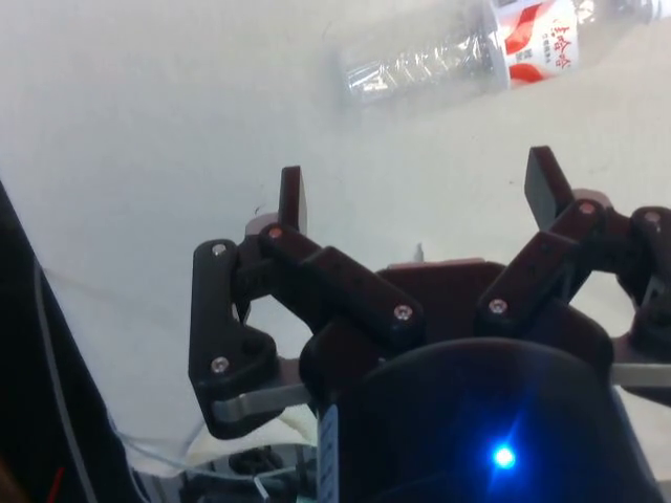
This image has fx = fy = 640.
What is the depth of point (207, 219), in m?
0.59
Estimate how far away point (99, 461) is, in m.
0.90
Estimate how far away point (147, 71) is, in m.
0.50
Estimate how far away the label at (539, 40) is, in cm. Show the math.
Real size ≈ 5.0 cm
Edge pixels: (498, 45), (577, 37)
Size in the image = √((577 - 498)² + (45 - 37)²) = 79 px
Distance from the camera = focal length × real size / size in the image = 640 × 5.0 / 79 = 40.5 cm
